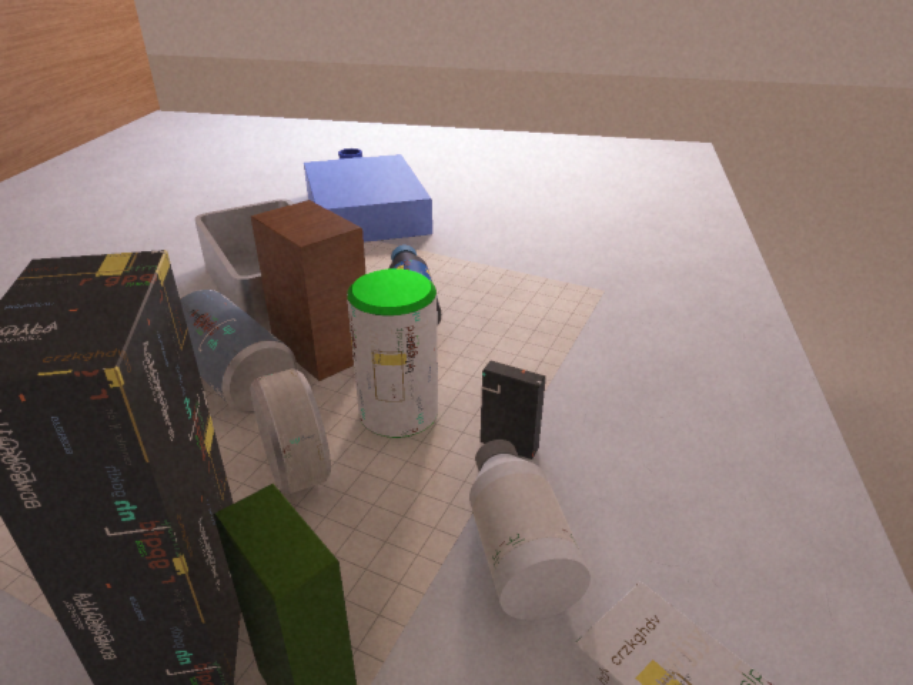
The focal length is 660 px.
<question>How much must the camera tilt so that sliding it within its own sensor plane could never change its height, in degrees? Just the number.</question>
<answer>56</answer>
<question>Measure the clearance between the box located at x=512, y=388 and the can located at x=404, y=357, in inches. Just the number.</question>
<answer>1.7</answer>
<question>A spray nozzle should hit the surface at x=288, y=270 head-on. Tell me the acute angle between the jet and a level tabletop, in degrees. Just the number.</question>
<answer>0</answer>
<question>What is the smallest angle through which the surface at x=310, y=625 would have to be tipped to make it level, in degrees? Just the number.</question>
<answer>90</answer>
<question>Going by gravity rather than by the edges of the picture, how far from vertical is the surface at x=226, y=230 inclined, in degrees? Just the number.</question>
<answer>0</answer>
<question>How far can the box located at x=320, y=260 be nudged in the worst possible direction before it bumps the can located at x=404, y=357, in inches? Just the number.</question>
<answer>2.0</answer>
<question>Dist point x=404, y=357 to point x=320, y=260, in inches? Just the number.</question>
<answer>4.7</answer>
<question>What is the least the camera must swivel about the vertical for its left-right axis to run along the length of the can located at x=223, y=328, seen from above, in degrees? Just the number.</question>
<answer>48</answer>
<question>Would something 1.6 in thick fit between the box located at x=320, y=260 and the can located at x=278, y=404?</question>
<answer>Yes.</answer>
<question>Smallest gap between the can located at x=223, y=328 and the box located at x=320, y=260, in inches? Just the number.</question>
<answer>0.8</answer>
